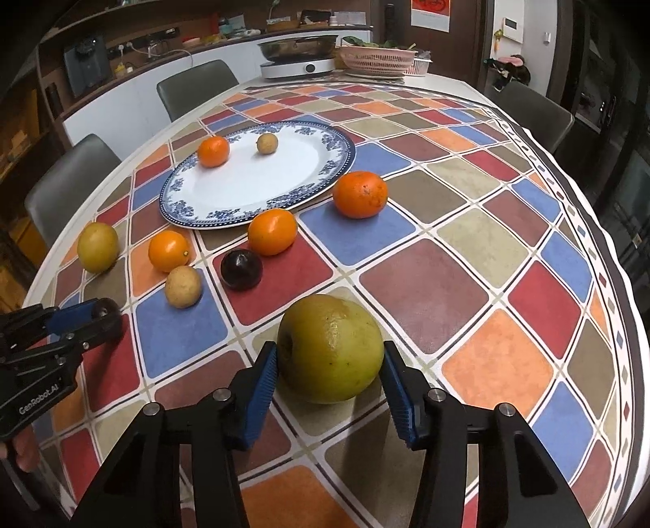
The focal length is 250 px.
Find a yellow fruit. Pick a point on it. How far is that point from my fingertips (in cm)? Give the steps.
Where the fingertips would meet: at (330, 348), depth ≈ 12.9 cm
Yellow fruit: at (330, 343), depth ≈ 8.8 cm
Forward = object depth - fingertip depth = 8.8 - 12.9 = -4.1 cm
Right of the fingertips ≈ -0.1 cm
Down from the fingertips ≈ -1.3 cm
Total distance = sqrt(forward^2 + right^2 + down^2) = sqrt((-4.1)^2 + (-0.1)^2 + (-1.3)^2) = 4.3 cm
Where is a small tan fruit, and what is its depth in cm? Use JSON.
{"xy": [183, 286], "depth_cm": 13.9}
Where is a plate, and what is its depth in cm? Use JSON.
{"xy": [226, 195], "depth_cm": 21.7}
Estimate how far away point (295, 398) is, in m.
0.120
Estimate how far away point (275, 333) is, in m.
0.141
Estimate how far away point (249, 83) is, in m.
0.643
